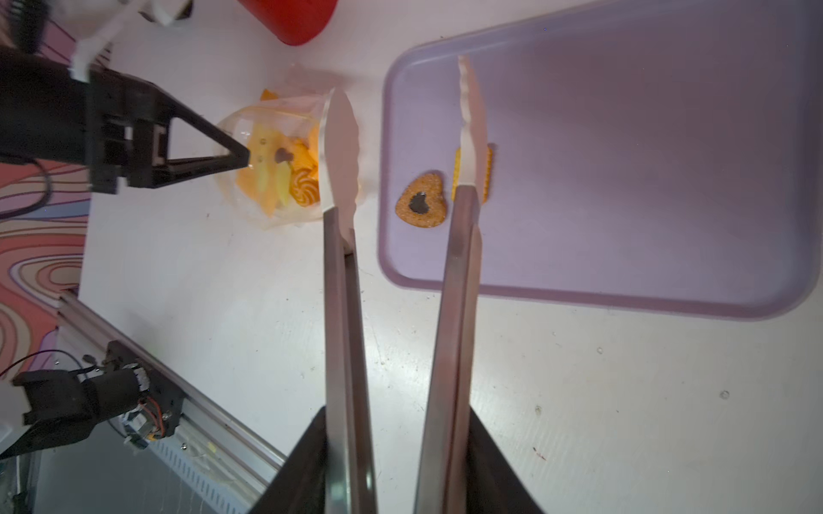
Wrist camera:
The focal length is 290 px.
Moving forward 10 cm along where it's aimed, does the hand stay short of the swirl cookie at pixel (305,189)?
yes
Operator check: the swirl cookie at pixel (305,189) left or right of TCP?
left
